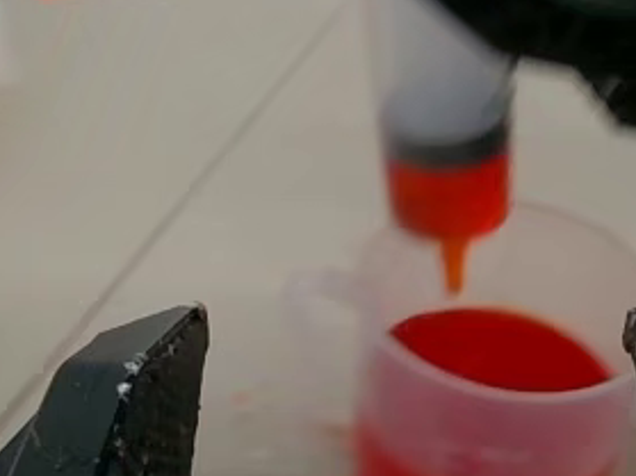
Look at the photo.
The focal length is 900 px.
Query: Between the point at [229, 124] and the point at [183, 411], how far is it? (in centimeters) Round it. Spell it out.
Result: forty-seven centimetres
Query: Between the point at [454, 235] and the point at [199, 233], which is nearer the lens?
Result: the point at [454, 235]
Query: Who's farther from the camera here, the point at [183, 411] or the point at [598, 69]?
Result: the point at [598, 69]
